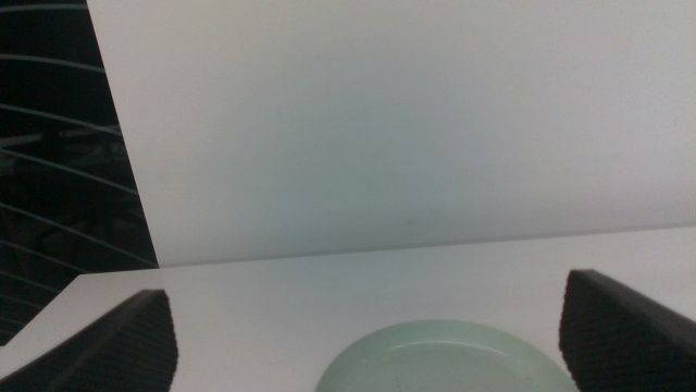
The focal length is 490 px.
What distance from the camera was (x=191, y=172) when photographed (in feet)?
1.978

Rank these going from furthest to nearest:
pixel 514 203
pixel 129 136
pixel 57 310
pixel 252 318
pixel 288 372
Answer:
pixel 514 203 → pixel 129 136 → pixel 57 310 → pixel 252 318 → pixel 288 372

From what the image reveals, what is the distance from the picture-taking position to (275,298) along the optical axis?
522mm

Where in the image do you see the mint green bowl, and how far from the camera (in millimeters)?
(446, 357), 403 millimeters

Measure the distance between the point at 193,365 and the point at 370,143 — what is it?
1.018 feet

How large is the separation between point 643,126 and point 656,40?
9.9 cm

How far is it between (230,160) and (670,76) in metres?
0.523

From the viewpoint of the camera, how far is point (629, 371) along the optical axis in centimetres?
9.4

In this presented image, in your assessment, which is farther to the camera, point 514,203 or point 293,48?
point 514,203

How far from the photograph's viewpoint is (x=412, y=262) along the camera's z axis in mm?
566

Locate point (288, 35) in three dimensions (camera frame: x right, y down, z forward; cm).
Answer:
(-7.1, -18.0, 54.4)

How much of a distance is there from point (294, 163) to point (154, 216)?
7.52 inches

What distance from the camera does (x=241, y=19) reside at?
1.761ft

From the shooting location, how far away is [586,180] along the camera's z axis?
0.615 m

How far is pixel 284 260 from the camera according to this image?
1.975 ft

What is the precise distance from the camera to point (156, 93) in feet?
1.857

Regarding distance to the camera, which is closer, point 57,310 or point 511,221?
point 57,310

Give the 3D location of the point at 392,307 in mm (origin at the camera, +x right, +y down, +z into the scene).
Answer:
(38, 108, 487)
